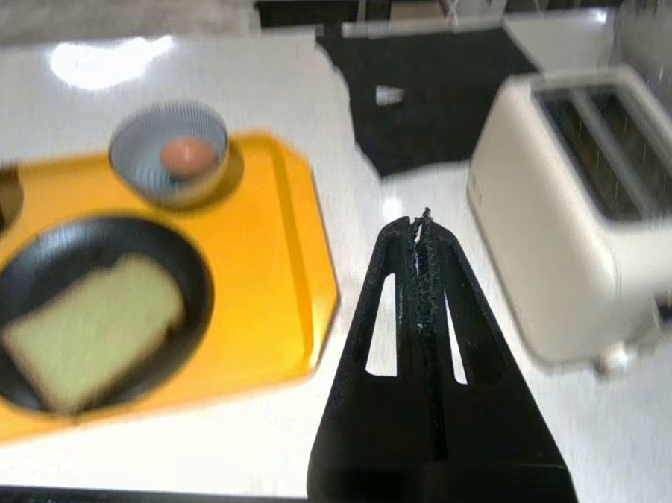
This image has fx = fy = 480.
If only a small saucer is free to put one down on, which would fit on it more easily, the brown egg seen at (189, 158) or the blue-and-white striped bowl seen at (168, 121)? the brown egg
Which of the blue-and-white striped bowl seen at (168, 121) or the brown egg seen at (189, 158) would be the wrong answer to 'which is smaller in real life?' the blue-and-white striped bowl
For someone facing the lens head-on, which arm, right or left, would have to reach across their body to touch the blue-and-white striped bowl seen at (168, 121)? left
